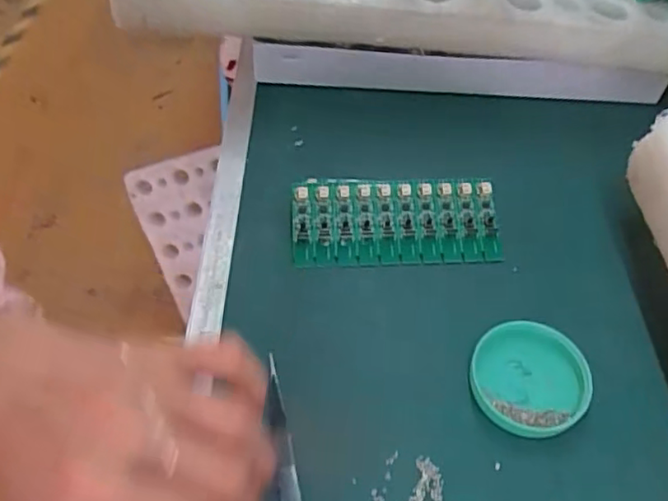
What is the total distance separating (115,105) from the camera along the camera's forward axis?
1.690 metres

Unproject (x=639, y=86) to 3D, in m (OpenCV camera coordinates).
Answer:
(0.248, -0.133, 0.474)

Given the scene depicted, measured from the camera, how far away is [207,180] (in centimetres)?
107.3

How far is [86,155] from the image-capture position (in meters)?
1.677

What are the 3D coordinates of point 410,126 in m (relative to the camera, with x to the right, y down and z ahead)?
(0.067, -0.109, 0.525)

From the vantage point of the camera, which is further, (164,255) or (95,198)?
(95,198)

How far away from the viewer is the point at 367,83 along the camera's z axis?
1.642 ft

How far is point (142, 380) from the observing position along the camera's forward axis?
0.241 m

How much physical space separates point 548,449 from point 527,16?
302mm

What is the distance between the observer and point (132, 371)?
0.800 ft

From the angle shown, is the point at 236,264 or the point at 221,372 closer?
the point at 221,372

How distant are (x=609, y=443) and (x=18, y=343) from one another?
0.294 meters

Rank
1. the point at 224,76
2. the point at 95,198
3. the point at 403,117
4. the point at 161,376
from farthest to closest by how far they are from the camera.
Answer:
the point at 95,198 → the point at 224,76 → the point at 403,117 → the point at 161,376

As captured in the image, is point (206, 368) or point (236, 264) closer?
point (206, 368)

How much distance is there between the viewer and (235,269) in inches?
15.80

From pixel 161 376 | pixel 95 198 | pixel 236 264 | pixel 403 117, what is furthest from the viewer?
pixel 95 198

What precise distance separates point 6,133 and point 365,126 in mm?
1500

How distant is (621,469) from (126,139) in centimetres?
156.3

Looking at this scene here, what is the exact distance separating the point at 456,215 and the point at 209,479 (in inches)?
9.65

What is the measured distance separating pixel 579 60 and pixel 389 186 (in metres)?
0.187

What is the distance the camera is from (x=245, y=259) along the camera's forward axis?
406 millimetres

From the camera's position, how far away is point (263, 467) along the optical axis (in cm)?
24.7

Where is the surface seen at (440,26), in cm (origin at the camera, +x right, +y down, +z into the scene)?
(7.8, -16.5, 44.1)
